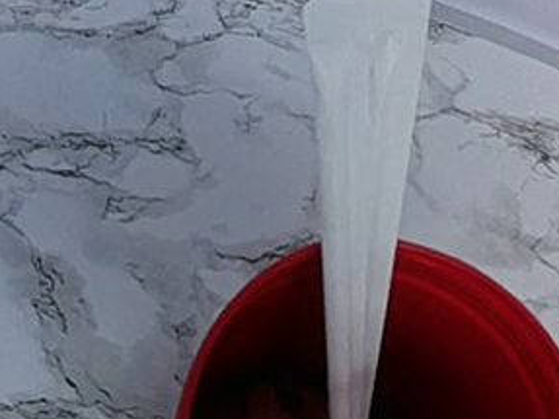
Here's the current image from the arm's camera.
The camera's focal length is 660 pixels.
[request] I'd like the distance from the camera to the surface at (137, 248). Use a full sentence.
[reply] The estimated depth of the surface at (137, 248) from the camera is 12.4 in.
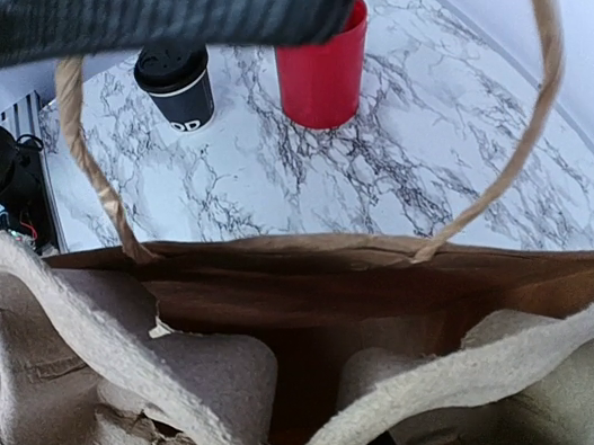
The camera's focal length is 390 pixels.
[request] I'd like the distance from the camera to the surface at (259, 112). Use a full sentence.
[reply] The estimated depth of the surface at (259, 112) from the camera is 19.8 in.
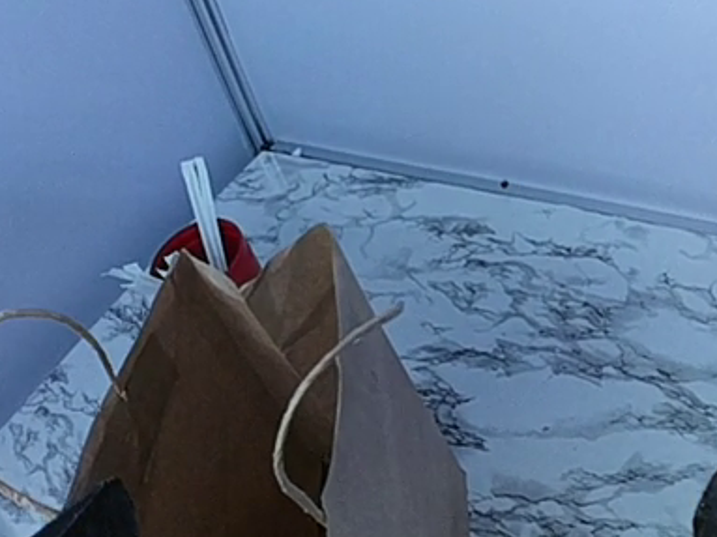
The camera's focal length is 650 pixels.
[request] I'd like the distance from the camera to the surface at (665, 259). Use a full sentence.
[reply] The estimated depth of the surface at (665, 259) from the camera is 25.0 in.
